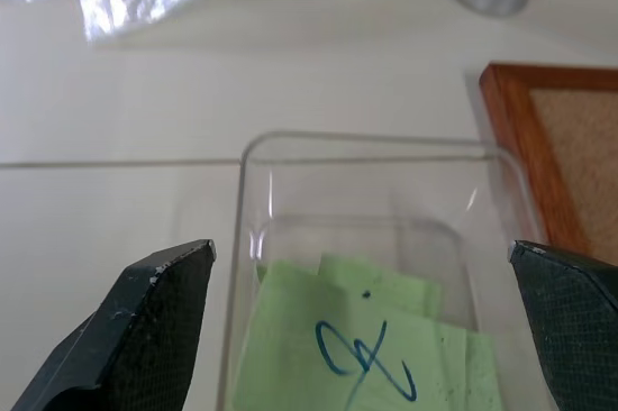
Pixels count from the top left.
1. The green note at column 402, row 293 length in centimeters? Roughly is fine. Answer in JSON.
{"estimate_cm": 5}
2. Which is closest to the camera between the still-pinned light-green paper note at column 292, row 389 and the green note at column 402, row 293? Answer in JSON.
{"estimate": "still-pinned light-green paper note"}
